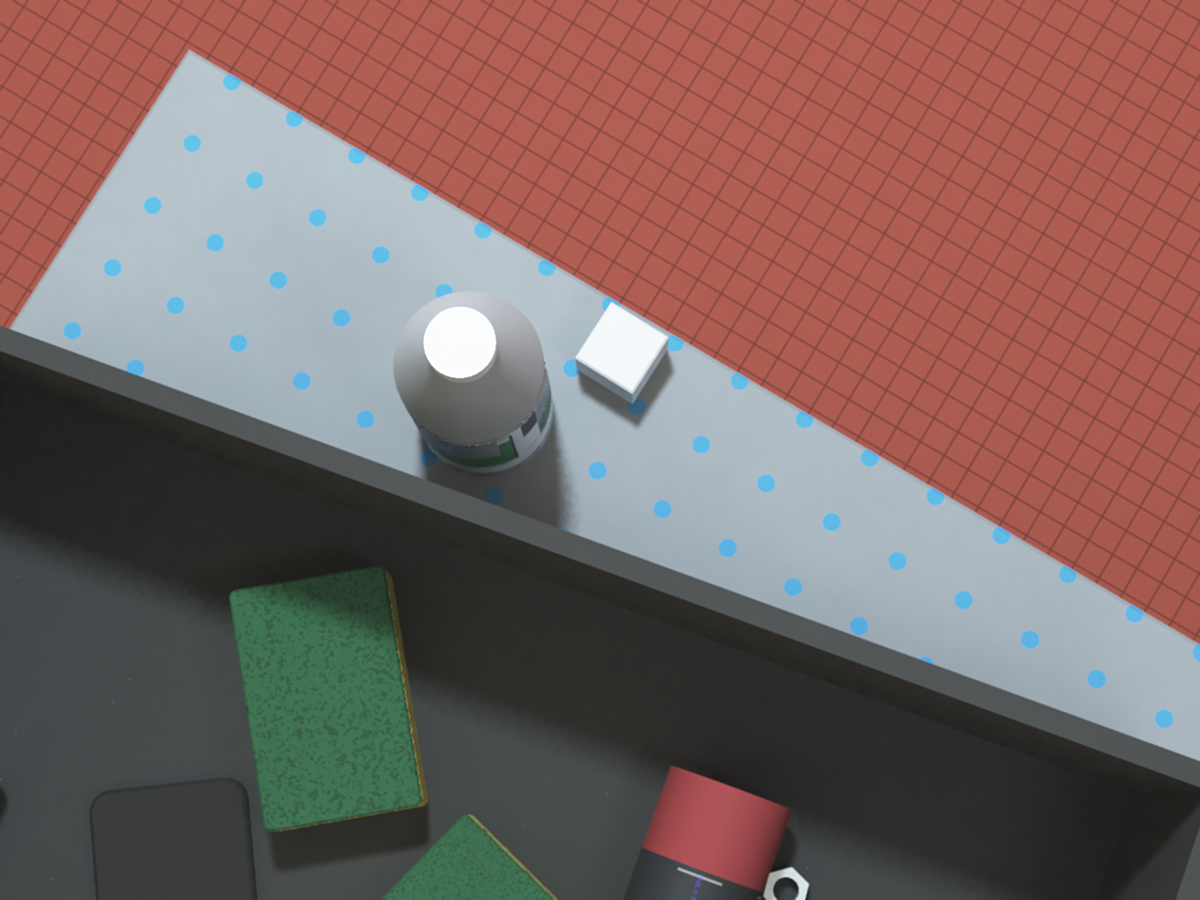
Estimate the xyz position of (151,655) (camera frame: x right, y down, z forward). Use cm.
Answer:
(-21.7, 9.9, 121.1)

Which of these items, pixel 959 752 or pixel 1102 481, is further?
pixel 1102 481

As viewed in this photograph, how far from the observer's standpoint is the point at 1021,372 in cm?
216.5

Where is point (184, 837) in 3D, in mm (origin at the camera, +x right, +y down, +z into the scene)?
(-198, 184, 1190)

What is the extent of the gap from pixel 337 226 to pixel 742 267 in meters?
0.974

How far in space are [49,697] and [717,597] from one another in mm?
360

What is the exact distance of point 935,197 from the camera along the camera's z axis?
7.178ft

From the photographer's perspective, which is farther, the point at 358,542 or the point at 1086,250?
the point at 1086,250

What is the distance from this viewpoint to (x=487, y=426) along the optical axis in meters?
1.094

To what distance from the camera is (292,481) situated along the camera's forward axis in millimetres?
1185

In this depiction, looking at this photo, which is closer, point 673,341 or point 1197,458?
point 673,341

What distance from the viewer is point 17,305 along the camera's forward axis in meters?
2.187

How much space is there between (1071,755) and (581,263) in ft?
3.742

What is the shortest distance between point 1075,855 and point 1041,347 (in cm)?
102.8

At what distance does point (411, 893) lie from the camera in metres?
1.164

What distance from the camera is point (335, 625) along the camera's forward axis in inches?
46.16

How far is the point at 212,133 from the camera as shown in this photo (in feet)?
4.102

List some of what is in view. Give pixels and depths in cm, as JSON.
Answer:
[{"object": "sponge", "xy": [328, 698], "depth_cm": 116.8}, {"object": "bottle", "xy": [475, 382], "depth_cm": 106.9}]
